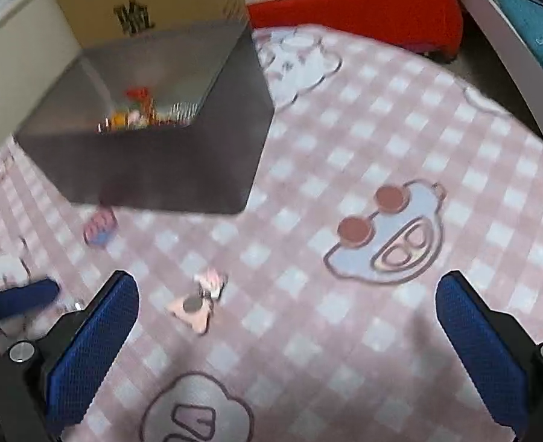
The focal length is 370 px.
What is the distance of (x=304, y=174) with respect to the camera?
0.204m

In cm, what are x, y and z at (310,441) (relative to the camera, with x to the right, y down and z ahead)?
(1.4, 8.9, 13.0)

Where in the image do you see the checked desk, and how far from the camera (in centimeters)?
(408,152), 19.5 centimeters

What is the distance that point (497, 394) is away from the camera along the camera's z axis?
7.0cm

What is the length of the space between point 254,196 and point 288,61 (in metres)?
0.122

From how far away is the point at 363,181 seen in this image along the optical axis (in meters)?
0.192

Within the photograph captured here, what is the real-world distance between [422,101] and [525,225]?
10.3cm

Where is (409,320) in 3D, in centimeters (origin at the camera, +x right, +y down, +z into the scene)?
(5.8, 4.4, 14.8)

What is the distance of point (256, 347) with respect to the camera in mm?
158

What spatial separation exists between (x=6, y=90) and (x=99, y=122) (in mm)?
700

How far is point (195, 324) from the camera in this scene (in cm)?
16.8

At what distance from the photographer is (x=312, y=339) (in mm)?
154

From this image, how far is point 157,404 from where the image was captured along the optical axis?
5.97 inches

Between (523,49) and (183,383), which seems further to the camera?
(523,49)

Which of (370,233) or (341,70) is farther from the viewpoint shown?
(341,70)

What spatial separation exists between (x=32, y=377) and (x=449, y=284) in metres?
0.115

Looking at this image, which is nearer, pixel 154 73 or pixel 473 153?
pixel 473 153

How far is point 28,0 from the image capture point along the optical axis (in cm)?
70.0
